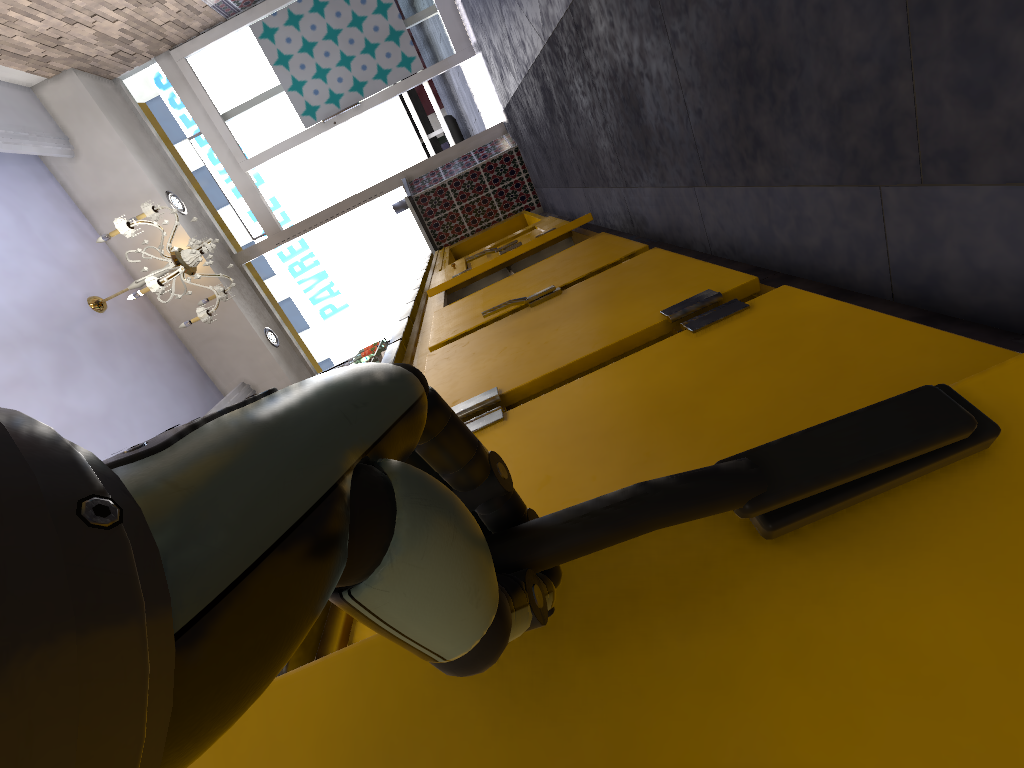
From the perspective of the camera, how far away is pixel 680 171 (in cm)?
130.1

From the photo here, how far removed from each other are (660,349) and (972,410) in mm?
580

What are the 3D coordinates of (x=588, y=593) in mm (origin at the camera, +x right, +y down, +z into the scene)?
(31, 84, 195)

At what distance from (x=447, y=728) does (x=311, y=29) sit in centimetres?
443.6

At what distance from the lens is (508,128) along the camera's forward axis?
3.71 metres

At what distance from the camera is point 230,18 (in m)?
3.43

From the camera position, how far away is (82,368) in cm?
286.3

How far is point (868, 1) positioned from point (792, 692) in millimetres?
817

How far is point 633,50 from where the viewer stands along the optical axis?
125.5cm

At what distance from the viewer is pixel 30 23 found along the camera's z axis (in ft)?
8.42

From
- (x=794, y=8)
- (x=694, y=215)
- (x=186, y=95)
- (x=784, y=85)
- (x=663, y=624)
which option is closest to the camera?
(x=663, y=624)

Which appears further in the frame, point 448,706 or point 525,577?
point 448,706

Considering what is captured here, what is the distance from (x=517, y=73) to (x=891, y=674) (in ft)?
9.96

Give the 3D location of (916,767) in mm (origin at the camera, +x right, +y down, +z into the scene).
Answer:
(115, 109, 138)

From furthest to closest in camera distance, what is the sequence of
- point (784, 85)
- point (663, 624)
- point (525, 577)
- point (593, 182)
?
point (593, 182) > point (784, 85) > point (663, 624) > point (525, 577)

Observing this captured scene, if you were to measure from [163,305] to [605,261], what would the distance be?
3.74 meters

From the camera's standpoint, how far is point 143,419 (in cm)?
312.1

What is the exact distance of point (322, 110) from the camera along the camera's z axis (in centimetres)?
364.1

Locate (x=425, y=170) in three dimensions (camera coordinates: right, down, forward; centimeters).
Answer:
(-69.3, -171.0, 388.9)

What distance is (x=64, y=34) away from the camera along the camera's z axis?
2.76m

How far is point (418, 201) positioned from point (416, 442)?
392.2cm

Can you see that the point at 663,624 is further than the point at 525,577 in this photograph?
Yes

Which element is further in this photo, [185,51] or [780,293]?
[185,51]
